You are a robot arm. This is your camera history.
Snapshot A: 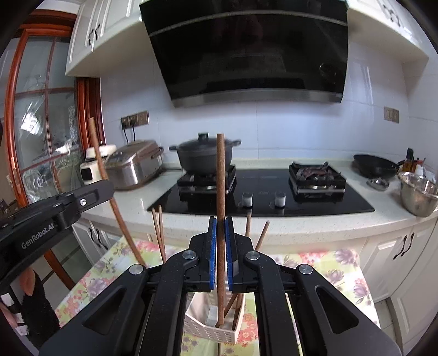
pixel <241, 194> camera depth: 623 mm.
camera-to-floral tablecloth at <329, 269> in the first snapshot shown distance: 345 mm.
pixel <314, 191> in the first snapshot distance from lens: 558 mm.
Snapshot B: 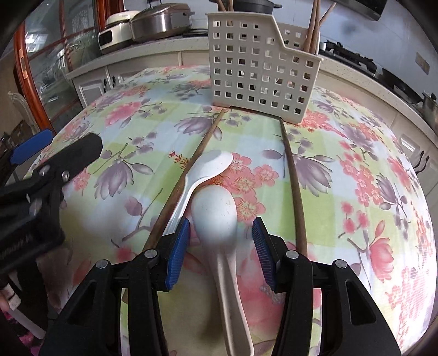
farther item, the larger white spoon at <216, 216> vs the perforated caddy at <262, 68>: The perforated caddy.
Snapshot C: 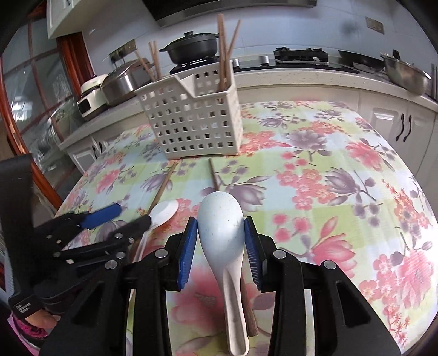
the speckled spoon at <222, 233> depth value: 111 mm.
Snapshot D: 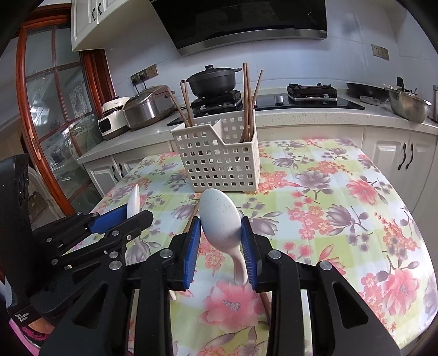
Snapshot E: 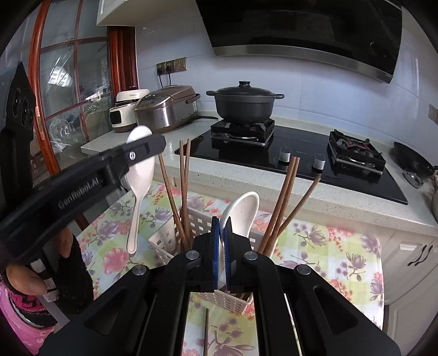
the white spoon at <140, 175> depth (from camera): 136 mm.
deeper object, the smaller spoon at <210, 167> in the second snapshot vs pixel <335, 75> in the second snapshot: Pixel <335, 75> in the second snapshot.
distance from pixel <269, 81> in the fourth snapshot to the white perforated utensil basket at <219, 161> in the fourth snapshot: 887 mm.
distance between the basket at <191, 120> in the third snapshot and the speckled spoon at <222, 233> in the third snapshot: 192 mm.
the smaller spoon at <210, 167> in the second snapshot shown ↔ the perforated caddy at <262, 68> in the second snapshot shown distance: 146 mm.
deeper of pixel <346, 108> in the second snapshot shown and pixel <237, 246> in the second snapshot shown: Pixel <346, 108> in the second snapshot shown.
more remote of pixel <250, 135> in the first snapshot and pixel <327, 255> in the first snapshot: Pixel <250, 135> in the first snapshot.
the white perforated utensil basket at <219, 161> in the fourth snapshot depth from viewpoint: 314 mm.
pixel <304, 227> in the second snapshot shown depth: 129 mm.
